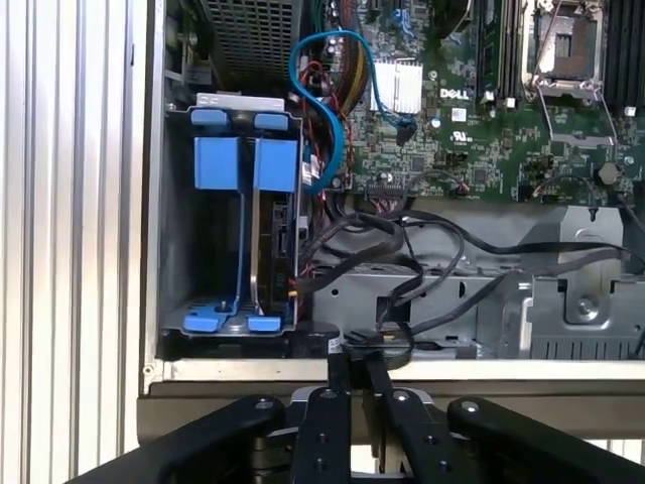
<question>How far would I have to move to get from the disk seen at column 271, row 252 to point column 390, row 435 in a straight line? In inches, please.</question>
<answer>4.8</answer>
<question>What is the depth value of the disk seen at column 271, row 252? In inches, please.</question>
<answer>8.3</answer>
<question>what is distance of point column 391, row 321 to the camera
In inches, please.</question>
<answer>10.6</answer>
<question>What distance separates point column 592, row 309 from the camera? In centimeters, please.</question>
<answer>28.6</answer>
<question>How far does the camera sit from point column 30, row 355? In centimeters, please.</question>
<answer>33.8</answer>
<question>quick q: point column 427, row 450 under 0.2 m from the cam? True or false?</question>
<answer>true</answer>
